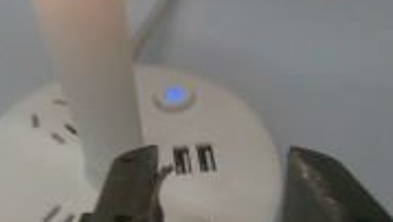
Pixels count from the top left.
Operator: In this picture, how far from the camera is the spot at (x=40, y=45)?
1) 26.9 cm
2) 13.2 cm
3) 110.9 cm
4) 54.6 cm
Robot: 1
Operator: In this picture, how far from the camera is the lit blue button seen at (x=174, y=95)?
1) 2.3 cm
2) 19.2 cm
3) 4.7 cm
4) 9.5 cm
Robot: 2
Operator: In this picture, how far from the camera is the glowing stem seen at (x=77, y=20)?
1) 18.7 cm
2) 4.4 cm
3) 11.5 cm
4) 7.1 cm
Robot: 3
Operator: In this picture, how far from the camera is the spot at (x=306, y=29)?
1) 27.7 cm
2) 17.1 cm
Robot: 1
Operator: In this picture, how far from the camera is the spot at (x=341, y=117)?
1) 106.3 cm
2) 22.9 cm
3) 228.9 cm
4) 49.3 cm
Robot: 2
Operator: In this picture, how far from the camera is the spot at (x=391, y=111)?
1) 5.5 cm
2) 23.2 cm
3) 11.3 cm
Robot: 2
